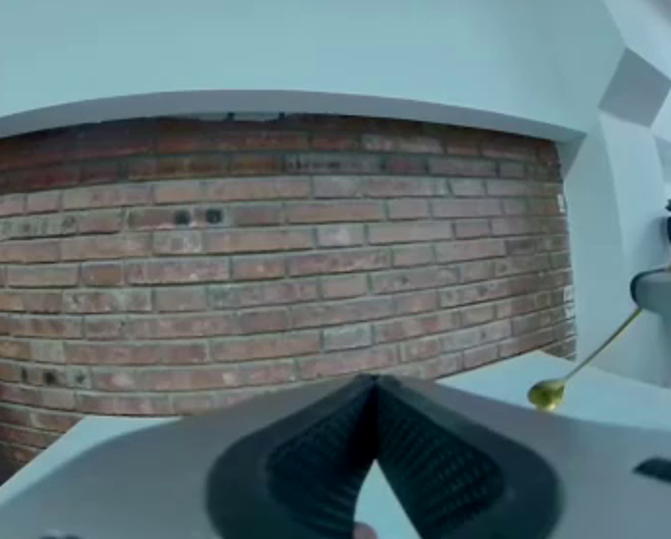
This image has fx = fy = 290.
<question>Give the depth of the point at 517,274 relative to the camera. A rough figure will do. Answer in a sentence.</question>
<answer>It's 763 mm away.</answer>
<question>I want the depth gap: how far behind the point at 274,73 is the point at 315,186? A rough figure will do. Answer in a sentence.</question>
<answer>The point at 315,186 is 154 mm farther back.</answer>
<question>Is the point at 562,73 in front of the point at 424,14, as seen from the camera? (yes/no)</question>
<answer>No</answer>
